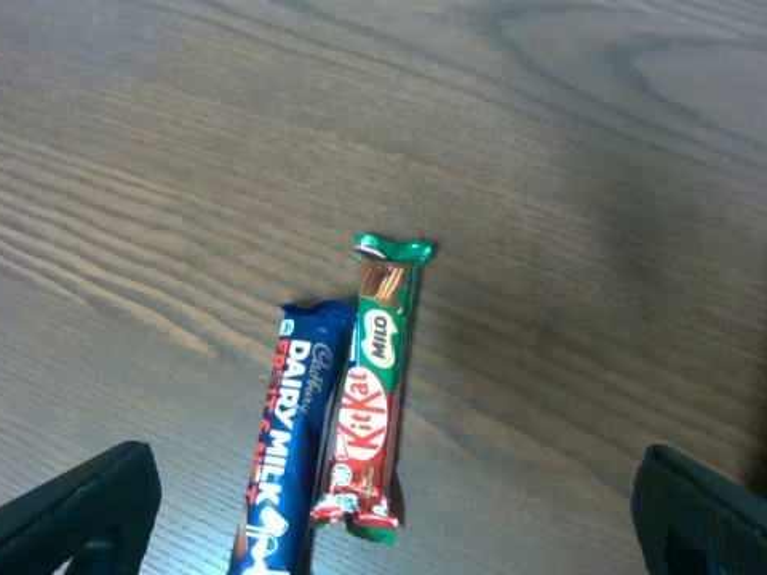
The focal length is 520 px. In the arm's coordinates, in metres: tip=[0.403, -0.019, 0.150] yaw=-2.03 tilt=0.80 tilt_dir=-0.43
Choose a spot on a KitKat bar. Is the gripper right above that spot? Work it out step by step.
KitKat bar: at (352, 500)
Spot straight below the gripper: (397, 471)
Error right in the picture ≈ -0.020 m
Error up in the picture ≈ -0.012 m
Picture right, in the arm's axes = (cos(yaw), sin(yaw)) = (cos(-2.03), sin(-2.03)) = (-0.443, -0.896)
Picture up, in the arm's axes = (-sin(yaw), cos(yaw)) = (0.896, -0.443)
Move = error right × picture right + error up × picture up = -0.020 × (-0.443, -0.896) + (-0.012) × (0.896, -0.443) = (-0.002, 0.023) m
Target = tip + move = (0.403, -0.019) + (-0.002, 0.023) = (0.401, 0.004) m
Length of the move = √((-0.002)² + 0.023²) = 0.023 m
Lined up (within 0.02 m)? 0.023 ≥ 0.02, so no
